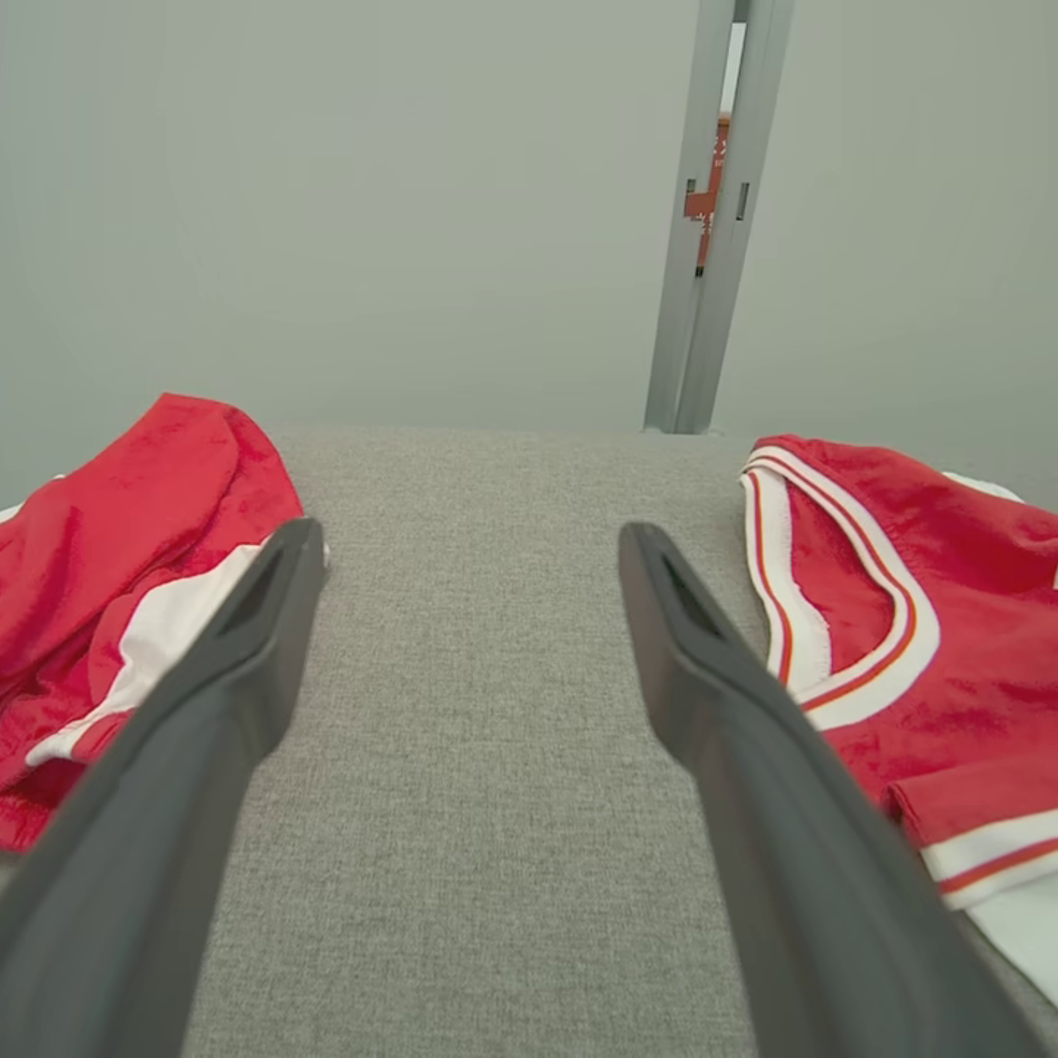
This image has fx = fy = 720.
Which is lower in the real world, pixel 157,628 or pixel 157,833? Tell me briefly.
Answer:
The one that's lower is pixel 157,628.
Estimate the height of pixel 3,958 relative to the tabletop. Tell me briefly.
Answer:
Measured up from the tabletop, pixel 3,958 is at 0.157 m.
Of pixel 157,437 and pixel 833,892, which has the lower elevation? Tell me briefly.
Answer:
Of pixel 157,437 and pixel 833,892, pixel 157,437 is lower.
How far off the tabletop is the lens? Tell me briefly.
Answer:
The camera is 0.212 m above the tabletop.
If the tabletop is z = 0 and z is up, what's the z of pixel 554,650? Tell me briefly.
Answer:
Measured up from the tabletop, pixel 554,650 is at 0.000 m.
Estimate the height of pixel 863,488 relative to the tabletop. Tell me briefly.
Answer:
Pixel 863,488 is 0.027 m above the tabletop.
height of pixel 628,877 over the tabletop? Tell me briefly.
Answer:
Pixel 628,877 is 0.000 m above the tabletop.
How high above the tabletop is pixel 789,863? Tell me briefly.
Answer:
Measured up from the tabletop, pixel 789,863 is at 0.153 m.
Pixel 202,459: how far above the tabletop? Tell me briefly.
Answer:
Measured up from the tabletop, pixel 202,459 is at 0.031 m.
